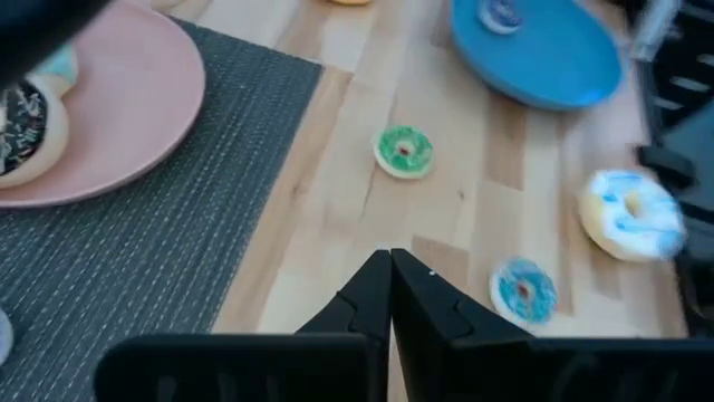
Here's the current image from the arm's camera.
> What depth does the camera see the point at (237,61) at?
32.5cm
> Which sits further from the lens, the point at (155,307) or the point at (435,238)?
the point at (435,238)
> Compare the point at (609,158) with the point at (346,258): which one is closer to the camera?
the point at (346,258)
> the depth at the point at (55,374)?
19.7cm
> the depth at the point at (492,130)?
34.7cm
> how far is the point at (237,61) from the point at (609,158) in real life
37.4cm
